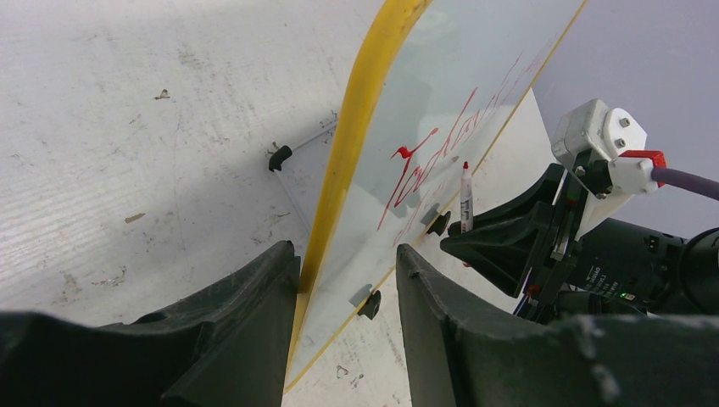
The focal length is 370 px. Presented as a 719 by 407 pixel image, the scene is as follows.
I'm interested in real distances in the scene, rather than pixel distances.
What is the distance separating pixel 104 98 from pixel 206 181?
84mm

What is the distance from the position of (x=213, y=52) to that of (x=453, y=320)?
30.6 cm

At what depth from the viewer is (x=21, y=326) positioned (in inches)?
1.30

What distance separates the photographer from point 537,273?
0.891ft

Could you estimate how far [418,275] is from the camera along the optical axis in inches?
4.05

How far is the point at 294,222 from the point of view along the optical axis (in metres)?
0.325

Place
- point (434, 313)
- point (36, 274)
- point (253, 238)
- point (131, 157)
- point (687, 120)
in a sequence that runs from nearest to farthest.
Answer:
point (434, 313) < point (36, 274) < point (131, 157) < point (253, 238) < point (687, 120)

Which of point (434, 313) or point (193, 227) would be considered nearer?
point (434, 313)

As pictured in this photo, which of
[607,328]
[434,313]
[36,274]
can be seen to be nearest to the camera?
[607,328]

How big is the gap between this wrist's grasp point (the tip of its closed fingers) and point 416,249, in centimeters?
28.6

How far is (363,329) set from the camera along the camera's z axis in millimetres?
356

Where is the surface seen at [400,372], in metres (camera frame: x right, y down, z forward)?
(0.045, 0.171, 0.379)

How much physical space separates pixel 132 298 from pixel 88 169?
0.088 metres

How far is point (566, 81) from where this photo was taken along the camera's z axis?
733 mm

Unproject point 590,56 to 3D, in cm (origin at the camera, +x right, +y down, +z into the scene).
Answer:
(44.2, -28.8, 68.8)

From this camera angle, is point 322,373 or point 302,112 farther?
point 302,112

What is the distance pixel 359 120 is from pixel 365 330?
30.4 cm

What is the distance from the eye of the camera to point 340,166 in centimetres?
9.8

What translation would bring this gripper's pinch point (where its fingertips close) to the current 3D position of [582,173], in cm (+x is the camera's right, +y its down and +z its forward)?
(13.2, -3.7, 5.6)

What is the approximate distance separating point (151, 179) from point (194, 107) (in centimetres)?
6.7

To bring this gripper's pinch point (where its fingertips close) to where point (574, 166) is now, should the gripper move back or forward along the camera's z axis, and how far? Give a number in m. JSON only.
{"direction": "forward", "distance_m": 0.061}

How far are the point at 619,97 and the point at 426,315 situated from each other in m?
0.805

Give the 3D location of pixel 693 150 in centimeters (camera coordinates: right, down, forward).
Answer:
(59.9, -10.3, 64.7)

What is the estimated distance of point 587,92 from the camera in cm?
71.7

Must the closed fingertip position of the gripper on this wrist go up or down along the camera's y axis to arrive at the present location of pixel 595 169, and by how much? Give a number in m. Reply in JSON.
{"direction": "up", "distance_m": 0.038}

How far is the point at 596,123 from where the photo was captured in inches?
8.16

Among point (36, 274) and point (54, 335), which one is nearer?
point (54, 335)
